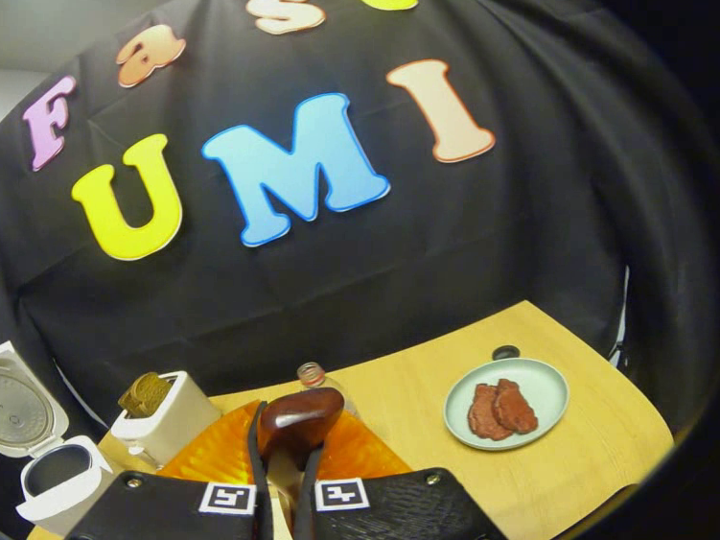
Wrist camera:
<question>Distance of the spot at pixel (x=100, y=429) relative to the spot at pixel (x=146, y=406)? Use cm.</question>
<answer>58.0 cm</answer>
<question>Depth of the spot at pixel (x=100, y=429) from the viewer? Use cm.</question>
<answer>58.9 cm</answer>
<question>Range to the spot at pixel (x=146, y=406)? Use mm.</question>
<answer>381 mm</answer>
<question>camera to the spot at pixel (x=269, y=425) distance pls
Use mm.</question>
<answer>85 mm</answer>
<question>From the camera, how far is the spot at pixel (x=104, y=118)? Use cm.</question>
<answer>52.2 cm</answer>
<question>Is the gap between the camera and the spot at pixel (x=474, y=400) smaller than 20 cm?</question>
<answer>no</answer>
